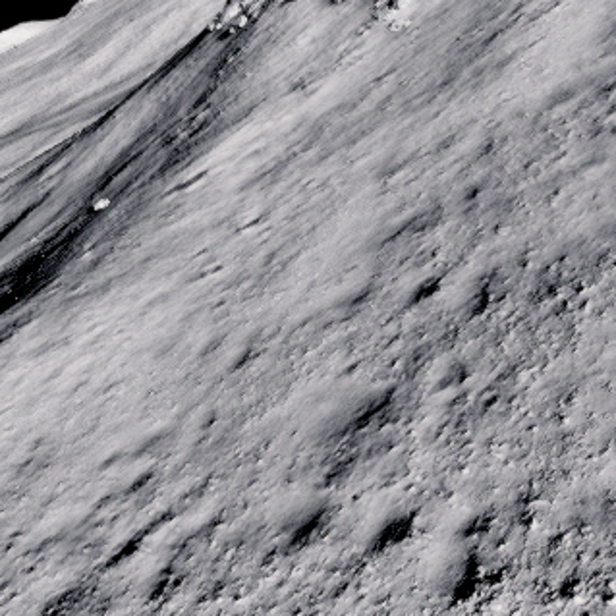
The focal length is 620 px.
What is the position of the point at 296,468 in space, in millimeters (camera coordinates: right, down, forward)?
(-157, 2214, 8181)

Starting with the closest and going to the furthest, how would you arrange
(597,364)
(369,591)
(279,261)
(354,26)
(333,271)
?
(369,591) → (597,364) → (333,271) → (279,261) → (354,26)

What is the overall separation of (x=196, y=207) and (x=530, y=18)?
862 centimetres

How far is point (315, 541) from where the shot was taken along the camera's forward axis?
713cm

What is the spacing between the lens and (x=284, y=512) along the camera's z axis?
768 cm

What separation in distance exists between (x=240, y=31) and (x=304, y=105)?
10721mm

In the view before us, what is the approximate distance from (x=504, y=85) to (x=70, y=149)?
26439 mm

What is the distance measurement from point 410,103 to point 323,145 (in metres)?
2.17

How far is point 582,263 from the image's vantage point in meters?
8.51

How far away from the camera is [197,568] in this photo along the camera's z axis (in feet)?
25.1

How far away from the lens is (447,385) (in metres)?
8.03

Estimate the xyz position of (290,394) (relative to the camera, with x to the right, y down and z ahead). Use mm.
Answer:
(-265, 1377, 9384)

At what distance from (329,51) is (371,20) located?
1421 millimetres

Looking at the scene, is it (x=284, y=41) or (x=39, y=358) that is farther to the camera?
(x=284, y=41)

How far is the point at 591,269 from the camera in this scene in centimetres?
834

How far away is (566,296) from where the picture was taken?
8190 millimetres

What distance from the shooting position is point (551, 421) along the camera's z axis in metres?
6.85

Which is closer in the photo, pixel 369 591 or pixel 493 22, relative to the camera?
pixel 369 591

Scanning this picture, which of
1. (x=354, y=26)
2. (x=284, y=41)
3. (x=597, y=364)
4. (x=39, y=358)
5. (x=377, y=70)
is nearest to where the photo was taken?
(x=597, y=364)

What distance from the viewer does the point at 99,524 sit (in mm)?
9188

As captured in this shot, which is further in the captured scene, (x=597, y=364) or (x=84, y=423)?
(x=84, y=423)

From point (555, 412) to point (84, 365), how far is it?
970cm

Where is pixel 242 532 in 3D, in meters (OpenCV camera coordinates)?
(-0.87, 2.97, 7.77)
